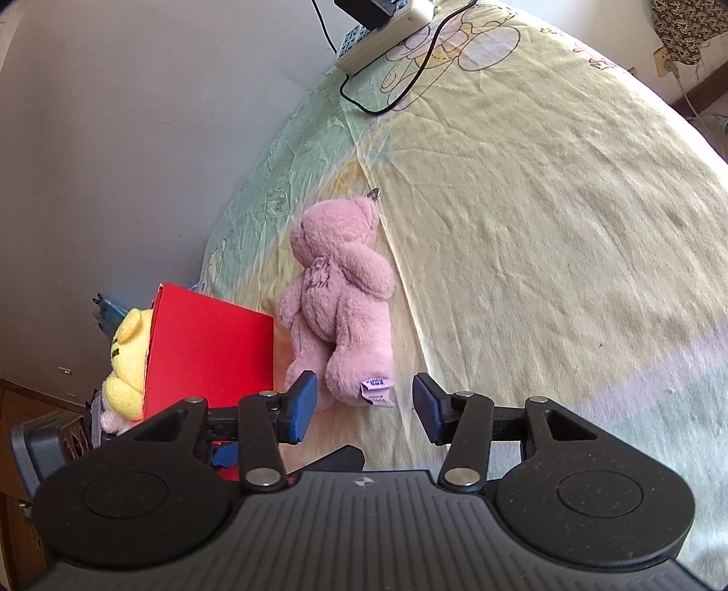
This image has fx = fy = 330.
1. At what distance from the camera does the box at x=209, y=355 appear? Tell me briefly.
Around 29.2 centimetres.
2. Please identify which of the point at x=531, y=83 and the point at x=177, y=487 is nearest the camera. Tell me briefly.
The point at x=177, y=487, by the look of it.
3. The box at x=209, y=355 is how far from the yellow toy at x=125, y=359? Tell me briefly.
Best guess: 8.2 centimetres.
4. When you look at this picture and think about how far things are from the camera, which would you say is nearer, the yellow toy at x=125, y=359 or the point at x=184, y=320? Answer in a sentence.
I'd say the yellow toy at x=125, y=359.
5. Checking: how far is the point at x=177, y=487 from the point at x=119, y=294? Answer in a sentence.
I'd say 116.5 centimetres.
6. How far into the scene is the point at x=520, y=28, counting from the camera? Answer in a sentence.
I'd say 19.9 centimetres.
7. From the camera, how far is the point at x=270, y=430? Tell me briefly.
Depth: 7.5 centimetres.
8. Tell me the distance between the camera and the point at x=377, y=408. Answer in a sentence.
It's roughly 21.3 centimetres from the lens.
